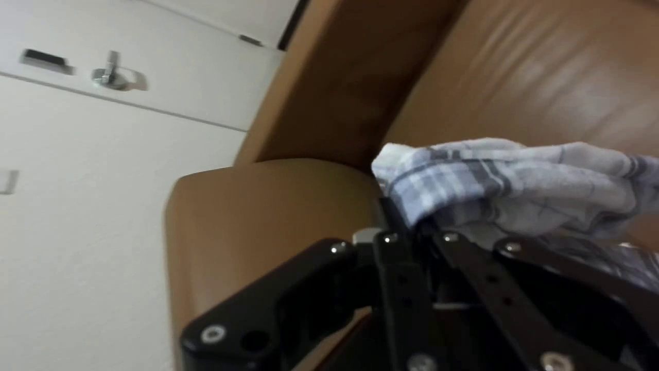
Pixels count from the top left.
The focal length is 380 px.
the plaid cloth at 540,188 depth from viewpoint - 14.1 centimetres.
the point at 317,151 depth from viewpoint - 90.1 centimetres.
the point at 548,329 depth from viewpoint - 7.8 centimetres.
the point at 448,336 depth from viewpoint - 8.6 centimetres.
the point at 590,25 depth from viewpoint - 55.9 centimetres.
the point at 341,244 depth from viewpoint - 12.3 centimetres.
